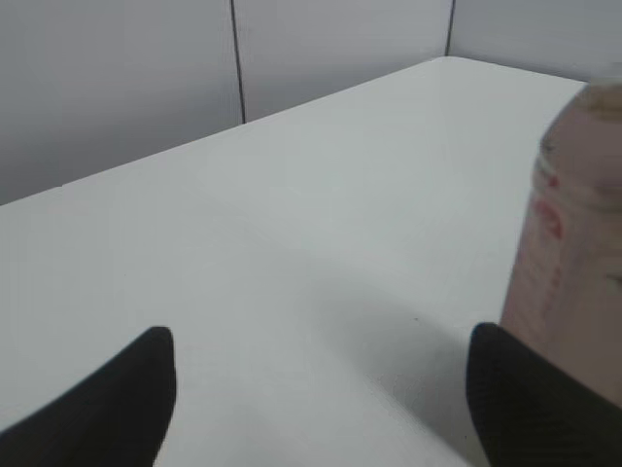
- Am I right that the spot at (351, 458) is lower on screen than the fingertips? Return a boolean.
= True
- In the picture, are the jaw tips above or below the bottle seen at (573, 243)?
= Below
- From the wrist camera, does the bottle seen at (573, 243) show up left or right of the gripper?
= right
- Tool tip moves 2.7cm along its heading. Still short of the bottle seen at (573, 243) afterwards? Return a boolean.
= True
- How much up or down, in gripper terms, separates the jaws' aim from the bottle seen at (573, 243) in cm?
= 1.4 up
